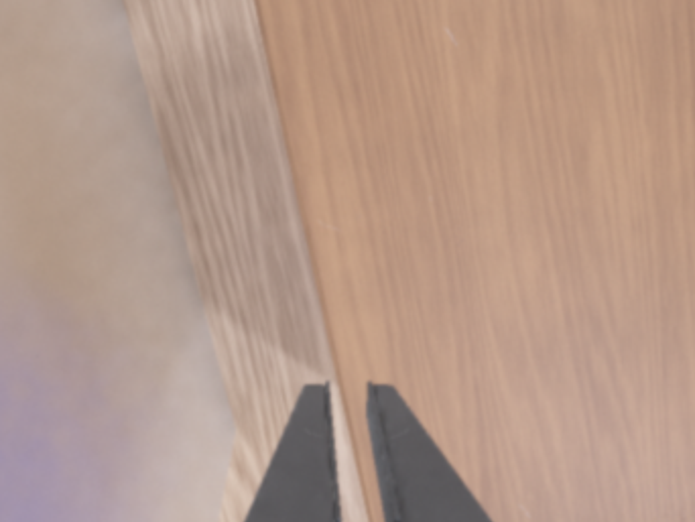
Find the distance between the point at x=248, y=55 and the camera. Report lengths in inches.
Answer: Looks like 32.2 in.
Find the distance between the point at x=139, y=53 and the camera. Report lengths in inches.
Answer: Looks like 31.8 in.
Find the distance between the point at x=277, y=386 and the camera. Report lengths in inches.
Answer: Looks like 39.6 in.
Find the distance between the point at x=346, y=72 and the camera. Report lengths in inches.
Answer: Looks like 7.2 in.
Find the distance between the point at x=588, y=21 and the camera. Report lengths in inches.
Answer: Looks like 7.2 in.
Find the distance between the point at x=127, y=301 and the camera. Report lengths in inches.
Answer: Looks like 25.2 in.
